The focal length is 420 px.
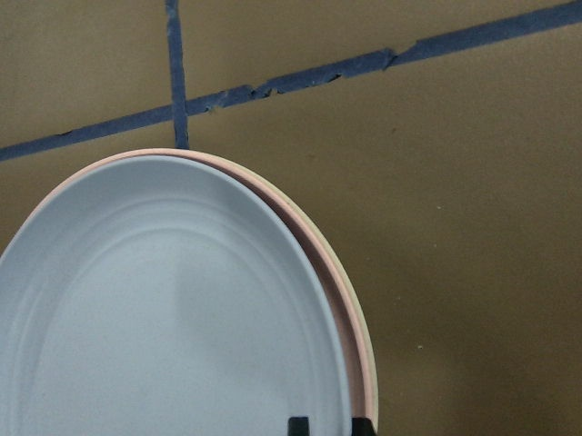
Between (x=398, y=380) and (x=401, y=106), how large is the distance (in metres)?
0.13

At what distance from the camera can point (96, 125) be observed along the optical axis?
0.28m

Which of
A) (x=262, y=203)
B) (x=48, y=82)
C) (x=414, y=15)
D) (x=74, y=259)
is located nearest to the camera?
(x=262, y=203)

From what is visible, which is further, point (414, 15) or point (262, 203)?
point (414, 15)

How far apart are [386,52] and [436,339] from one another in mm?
140

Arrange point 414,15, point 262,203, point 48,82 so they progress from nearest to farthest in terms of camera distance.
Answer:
point 262,203, point 414,15, point 48,82

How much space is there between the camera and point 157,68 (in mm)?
261

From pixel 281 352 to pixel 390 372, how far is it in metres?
0.06

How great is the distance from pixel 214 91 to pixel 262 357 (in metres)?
0.15

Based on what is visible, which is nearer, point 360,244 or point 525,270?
point 525,270

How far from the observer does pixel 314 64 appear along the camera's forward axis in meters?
0.22

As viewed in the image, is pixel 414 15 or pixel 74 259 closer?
pixel 414 15

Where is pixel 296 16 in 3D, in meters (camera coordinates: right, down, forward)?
(0.002, -0.108, 0.226)

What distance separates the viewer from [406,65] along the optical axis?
20.3 cm

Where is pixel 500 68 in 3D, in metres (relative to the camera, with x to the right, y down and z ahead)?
(0.093, -0.066, 0.187)

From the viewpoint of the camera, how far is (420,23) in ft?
0.66

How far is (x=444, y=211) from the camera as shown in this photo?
0.637ft

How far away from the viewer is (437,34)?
0.20 m

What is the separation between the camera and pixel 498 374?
0.600 ft

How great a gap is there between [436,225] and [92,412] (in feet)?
0.64

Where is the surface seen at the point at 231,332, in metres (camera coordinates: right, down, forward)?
(-0.028, 0.053, 0.192)

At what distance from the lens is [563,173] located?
0.18 meters

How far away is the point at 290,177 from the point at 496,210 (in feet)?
0.33
